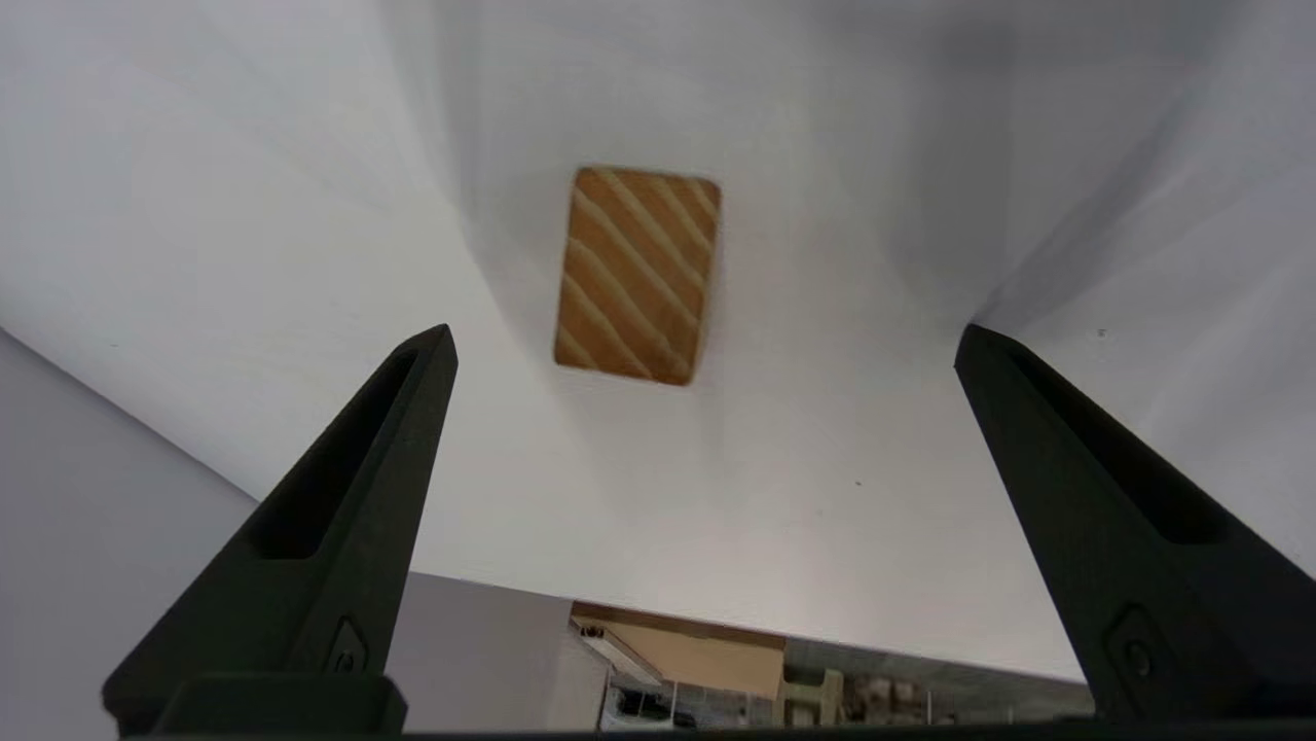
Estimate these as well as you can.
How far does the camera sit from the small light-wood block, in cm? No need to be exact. ~12 centimetres.
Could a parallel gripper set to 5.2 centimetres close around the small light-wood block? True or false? True.
